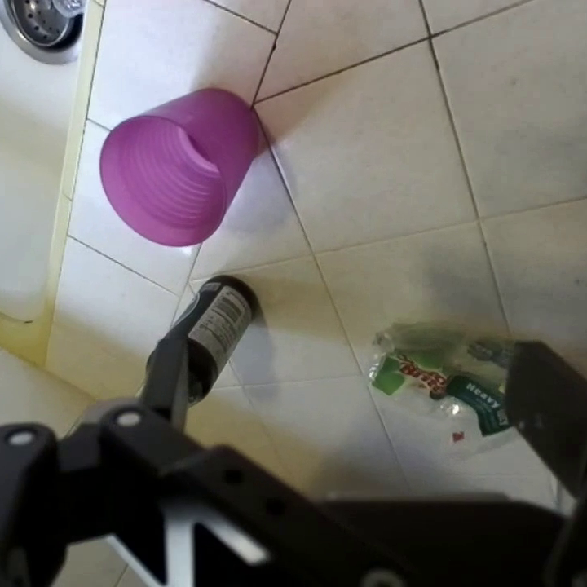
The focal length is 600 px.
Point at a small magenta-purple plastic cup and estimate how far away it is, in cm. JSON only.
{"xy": [178, 153], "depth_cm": 32.0}
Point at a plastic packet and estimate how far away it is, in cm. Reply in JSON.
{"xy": [442, 364], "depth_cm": 39.6}
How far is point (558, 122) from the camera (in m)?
0.308
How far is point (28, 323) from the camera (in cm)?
60.7
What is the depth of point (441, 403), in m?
0.412
